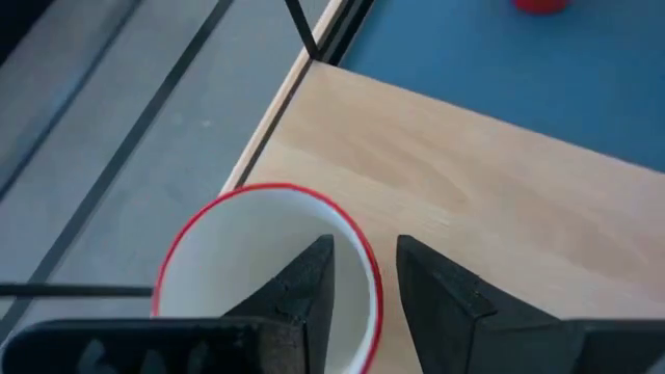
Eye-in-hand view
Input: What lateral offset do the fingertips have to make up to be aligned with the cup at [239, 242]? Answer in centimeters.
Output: Left by 5.0cm
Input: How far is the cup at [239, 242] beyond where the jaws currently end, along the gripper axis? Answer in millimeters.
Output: 27mm
